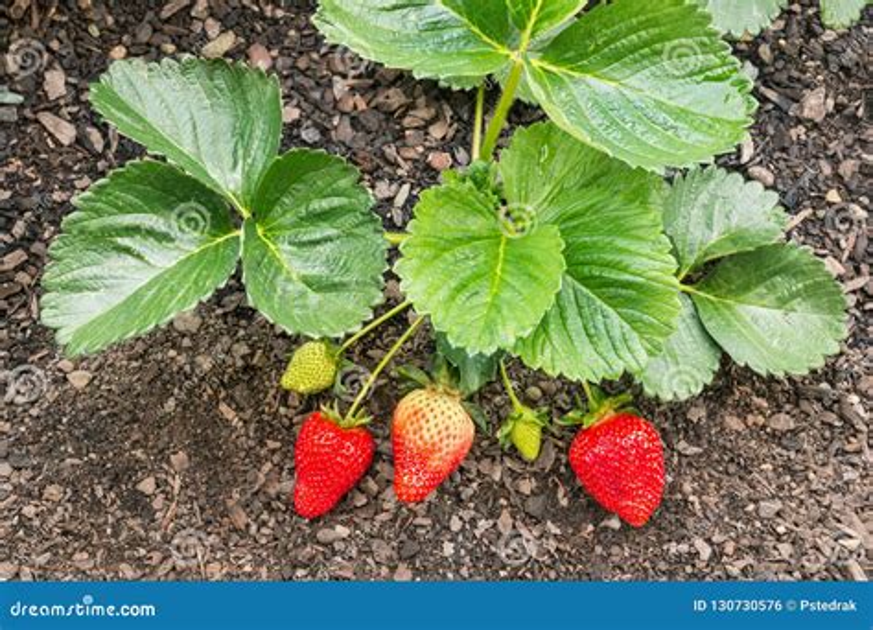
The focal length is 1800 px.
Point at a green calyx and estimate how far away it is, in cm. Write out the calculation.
Pixel: (597, 408)
Edge pixels: (558, 420), (632, 396)
Size in pixels = √((632 - 558)² + (420 - 396)²) = 78 px
True size ≈ 2.8 cm
Distance = focal length × true size / size in pixels = 1800 × 2.8 / 78 = 64.6 cm
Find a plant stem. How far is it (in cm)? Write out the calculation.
Pixel: (384, 365)
Edge pixels: (347, 419), (420, 317)
Size in pixels = √((420 - 347)² + (419 - 317)²) = 125 px
True size ≈ 4.6 cm
Distance = focal length × true size / size in pixels = 1800 × 4.6 / 125 = 66.2 cm
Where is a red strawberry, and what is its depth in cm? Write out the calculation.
Pixel: (428, 441)
Edge pixels: (409, 501), (442, 389)
Size in pixels = √((442 - 409)² + (501 - 389)²) = 117 px
True size ≈ 4.2 cm
Distance = focal length × true size / size in pixels = 1800 × 4.2 / 117 = 64.6 cm
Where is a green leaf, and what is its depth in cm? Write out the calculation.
Pixel: (595, 255)
Edge pixels: (555, 126), (623, 371)
Size in pixels = √((623 - 555)² + (371 - 126)²) = 254 px
True size ≈ 8.4 cm
Distance = focal length × true size / size in pixels = 1800 × 8.4 / 254 = 59.5 cm
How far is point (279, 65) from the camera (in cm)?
69.8
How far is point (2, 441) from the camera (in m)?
0.667
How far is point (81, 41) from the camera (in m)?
0.696
